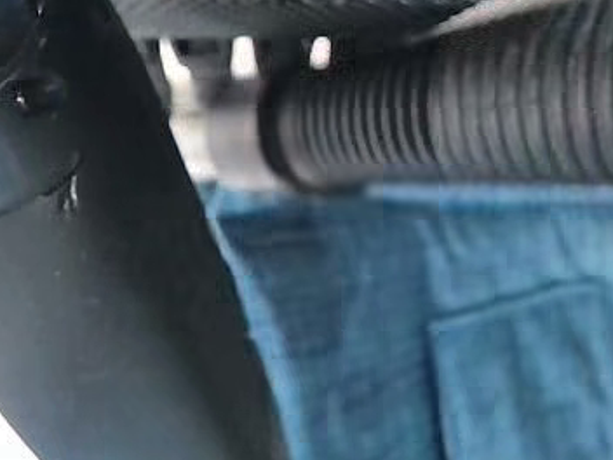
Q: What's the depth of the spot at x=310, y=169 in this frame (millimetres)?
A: 123
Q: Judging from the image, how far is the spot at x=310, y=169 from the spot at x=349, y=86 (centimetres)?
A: 2.1
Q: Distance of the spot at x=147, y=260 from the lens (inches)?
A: 2.7
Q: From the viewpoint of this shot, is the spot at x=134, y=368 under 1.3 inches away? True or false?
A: false
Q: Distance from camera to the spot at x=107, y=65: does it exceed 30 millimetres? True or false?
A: true
